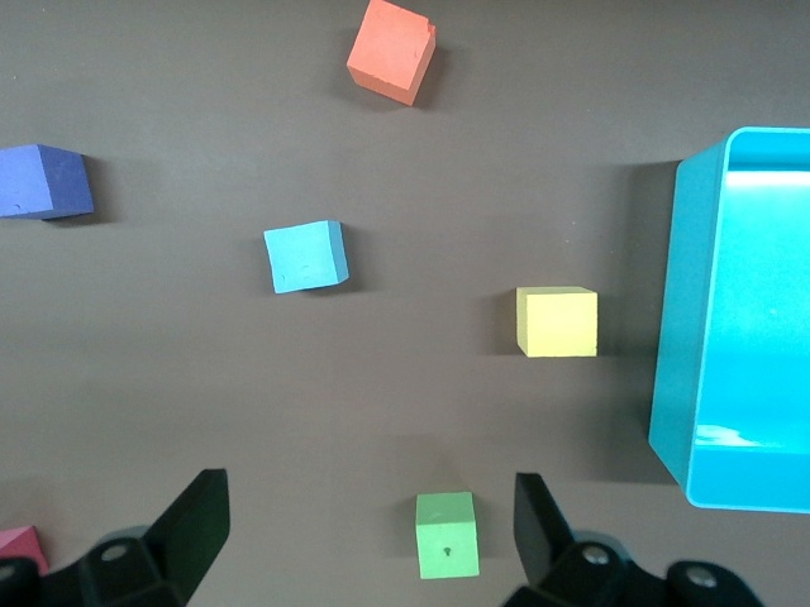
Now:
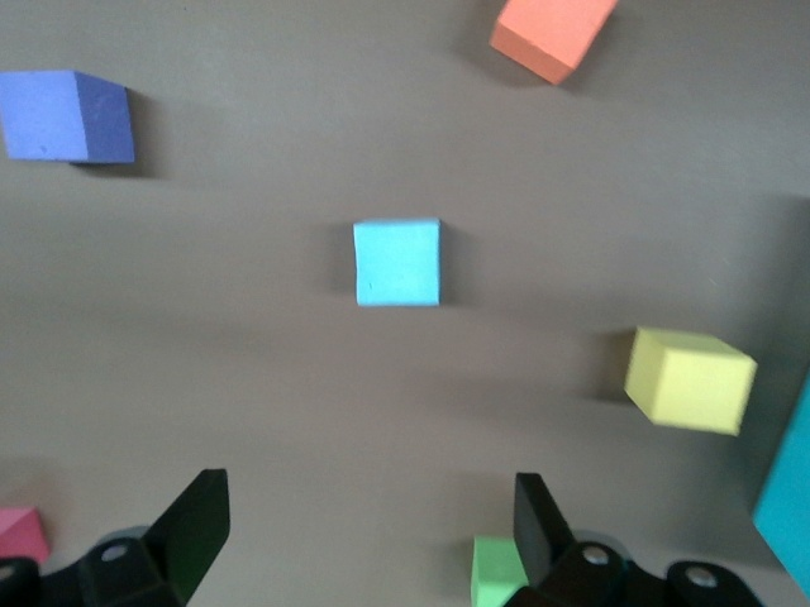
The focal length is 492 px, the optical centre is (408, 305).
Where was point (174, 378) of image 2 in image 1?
[142, 388]
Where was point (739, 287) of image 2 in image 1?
[590, 243]
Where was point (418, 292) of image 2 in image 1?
[322, 277]
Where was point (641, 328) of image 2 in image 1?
[518, 288]
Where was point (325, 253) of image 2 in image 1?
[254, 263]
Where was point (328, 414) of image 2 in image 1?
[275, 400]
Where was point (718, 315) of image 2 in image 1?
[578, 268]
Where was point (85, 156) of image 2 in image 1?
[51, 207]
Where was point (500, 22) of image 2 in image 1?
[349, 64]
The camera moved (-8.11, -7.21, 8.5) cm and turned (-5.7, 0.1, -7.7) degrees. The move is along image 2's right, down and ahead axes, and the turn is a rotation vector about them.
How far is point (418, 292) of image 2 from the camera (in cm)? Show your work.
Same point in image 1: (322, 277)
Lens distortion: small
With the camera's turn undone = (322, 277) rotated by (5.7, -0.1, 7.7) degrees = (328, 216)
Parallax in x = 328 − 418 = -90 px
Pixels from centre = 328 − 408 = -80 px
Depth = (focal length × move right − pixels from centre × move ahead) / parallax = (492 × (-8.11) − (-80) × 8.5) / (-90) = (-3990.12 − (-680)) / (-90) = -3310.12 / (-90) = 36.8 cm
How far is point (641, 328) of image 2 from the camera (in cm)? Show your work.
Same point in image 1: (518, 288)
Lens distortion: small
With the camera's turn undone = (518, 288) rotated by (5.7, -0.1, 7.7) degrees = (522, 254)
Parallax in x = 522 − 641 = -119 px
Pixels from centre = 522 − 408 = 114 px
Depth = (focal length × move right − pixels from centre × move ahead) / parallax = (492 × (-8.11) − 114 × 8.5) / (-119) = (-3990.12 − 969) / (-119) = -4959.12 / (-119) = 41.7 cm
